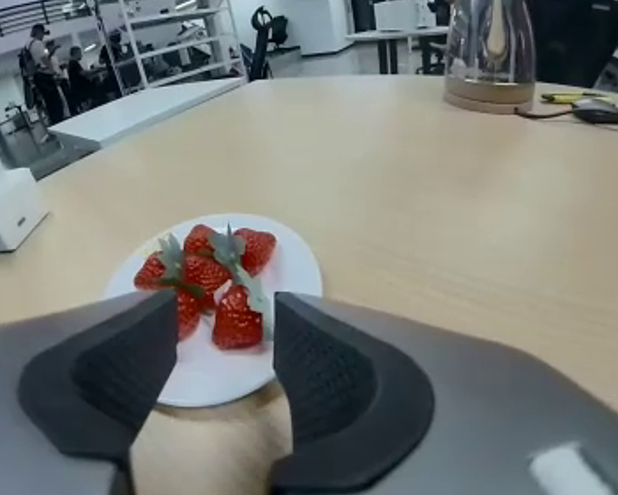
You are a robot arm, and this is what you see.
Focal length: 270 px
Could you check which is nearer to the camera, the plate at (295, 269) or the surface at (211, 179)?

plate at (295, 269)

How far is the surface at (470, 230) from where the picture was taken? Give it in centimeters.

20.8

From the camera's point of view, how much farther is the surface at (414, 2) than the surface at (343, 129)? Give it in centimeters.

111.0

